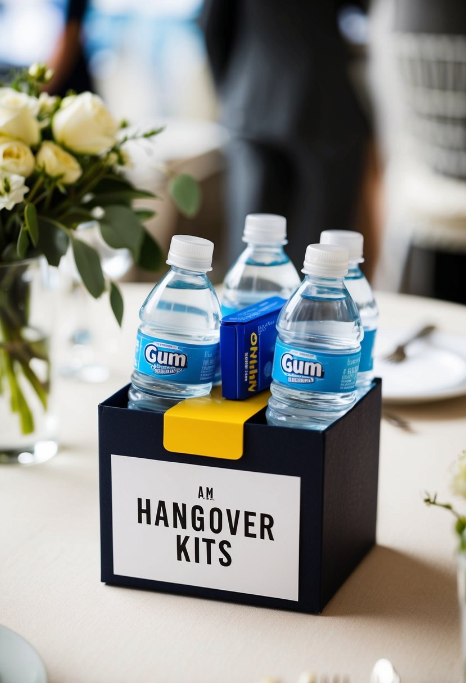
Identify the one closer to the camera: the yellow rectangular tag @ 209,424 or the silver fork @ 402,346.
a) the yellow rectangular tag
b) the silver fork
a) the yellow rectangular tag
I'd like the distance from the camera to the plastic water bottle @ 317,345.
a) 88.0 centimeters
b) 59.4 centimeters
a) 88.0 centimeters
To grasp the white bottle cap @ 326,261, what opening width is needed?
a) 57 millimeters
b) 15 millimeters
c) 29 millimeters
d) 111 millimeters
c) 29 millimeters
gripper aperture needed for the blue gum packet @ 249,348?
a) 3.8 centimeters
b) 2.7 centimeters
a) 3.8 centimeters
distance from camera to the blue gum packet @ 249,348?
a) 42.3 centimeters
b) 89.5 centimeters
b) 89.5 centimeters
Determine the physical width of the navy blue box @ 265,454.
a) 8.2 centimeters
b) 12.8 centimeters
b) 12.8 centimeters
